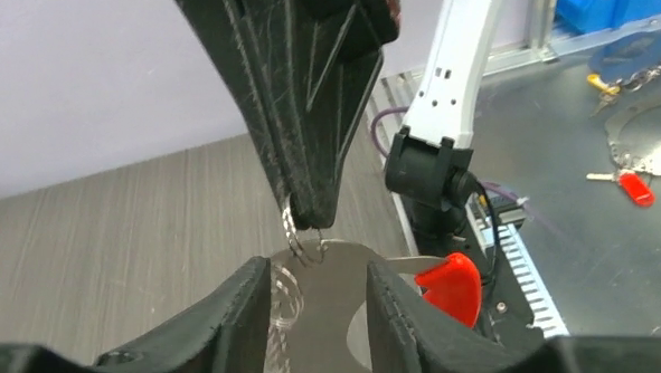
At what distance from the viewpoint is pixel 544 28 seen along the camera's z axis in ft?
2.522

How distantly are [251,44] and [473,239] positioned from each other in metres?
0.476

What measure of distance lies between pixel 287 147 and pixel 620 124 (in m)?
0.642

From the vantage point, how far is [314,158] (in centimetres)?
15.0

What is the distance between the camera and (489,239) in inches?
22.50

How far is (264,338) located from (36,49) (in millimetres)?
710

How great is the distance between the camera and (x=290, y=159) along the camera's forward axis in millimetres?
148

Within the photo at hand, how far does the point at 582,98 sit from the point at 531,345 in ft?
1.279

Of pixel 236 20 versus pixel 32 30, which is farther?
pixel 32 30

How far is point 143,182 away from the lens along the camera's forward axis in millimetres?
768

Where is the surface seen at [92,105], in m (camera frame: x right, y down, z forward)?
(-0.371, -0.126, 0.750)

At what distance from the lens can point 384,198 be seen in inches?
25.51

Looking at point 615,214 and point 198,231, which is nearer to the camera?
point 615,214

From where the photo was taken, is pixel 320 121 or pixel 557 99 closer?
pixel 320 121

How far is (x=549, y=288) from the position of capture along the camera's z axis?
1.694 feet

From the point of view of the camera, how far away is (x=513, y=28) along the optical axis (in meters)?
0.780

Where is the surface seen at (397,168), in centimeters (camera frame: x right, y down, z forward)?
(6.9, -1.8, 50.0)
